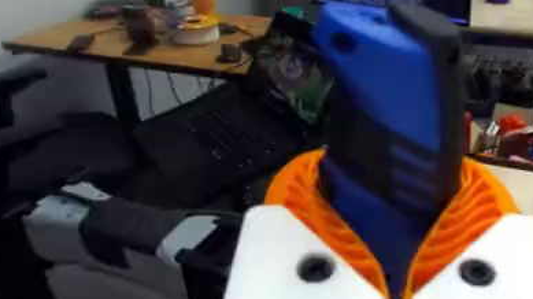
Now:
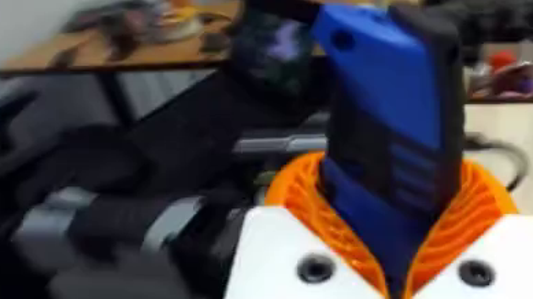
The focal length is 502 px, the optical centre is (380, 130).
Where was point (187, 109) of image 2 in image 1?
[196, 117]
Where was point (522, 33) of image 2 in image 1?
[531, 96]
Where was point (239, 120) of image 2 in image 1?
[248, 137]
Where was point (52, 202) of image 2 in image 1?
[66, 195]
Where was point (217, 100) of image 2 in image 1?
[228, 114]
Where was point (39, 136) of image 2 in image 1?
[35, 115]
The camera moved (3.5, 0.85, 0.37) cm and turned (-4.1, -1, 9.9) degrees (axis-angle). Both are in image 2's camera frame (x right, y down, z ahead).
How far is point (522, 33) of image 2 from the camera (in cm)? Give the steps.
Match in image 1: (531, 96)
Lens distortion: small
Corrected for the turn = (531, 96) rotated by (4.1, 1, -9.9) degrees = (531, 33)
Parallax in x = 531 - 522 = 9 px, too small to triangulate
Estimated depth ≈ 284.8 cm
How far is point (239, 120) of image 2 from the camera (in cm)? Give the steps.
Match in image 1: (248, 137)
Lens distortion: small
Corrected for the turn = (248, 137) rotated by (4.1, 1, -9.9) degrees = (257, 123)
Parallax in x = 257 - 239 = 18 px
Pixels from centre = 257 - 380 = -123 px
Depth = (focal length · move right - pixels from centre · move ahead) / parallax = (502 · 3.5 - (-123) · 0.37) / 18 = (1757 - (-45.51)) / 18 = 1802.51 / 18 = 100.1 cm
